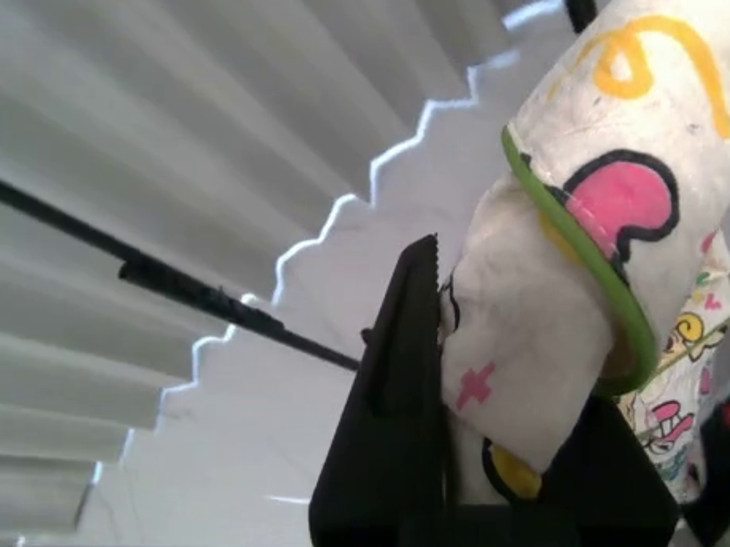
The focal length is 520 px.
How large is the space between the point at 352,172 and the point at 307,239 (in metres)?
0.25

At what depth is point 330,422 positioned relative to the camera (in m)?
1.29

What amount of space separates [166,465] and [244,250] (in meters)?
0.66

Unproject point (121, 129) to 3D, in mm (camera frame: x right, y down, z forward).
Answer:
(-514, -307, 1147)

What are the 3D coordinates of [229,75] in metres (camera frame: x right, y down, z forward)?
(-0.297, -0.441, 1.178)

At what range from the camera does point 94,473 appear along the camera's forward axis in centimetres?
165.2

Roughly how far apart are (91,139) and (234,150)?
1.000ft

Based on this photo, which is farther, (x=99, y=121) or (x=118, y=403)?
(x=118, y=403)

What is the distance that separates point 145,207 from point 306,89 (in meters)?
0.48

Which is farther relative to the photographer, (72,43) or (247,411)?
(247,411)

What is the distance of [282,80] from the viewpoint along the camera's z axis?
1.24 metres

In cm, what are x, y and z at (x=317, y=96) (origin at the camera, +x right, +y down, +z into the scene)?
(-11.6, -44.3, 130.5)

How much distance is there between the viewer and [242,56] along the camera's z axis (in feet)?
3.81

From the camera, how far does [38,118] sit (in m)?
1.06

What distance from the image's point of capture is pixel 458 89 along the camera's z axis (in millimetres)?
1427

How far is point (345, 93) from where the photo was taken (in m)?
1.33

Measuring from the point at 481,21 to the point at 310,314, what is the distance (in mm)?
931

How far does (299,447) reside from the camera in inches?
51.80

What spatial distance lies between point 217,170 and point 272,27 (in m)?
0.37

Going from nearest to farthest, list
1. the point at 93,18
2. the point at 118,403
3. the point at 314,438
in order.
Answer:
the point at 93,18 < the point at 314,438 < the point at 118,403

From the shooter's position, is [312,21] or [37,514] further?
[37,514]

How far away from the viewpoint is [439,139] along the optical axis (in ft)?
4.77

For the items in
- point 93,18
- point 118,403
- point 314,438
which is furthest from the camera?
point 118,403
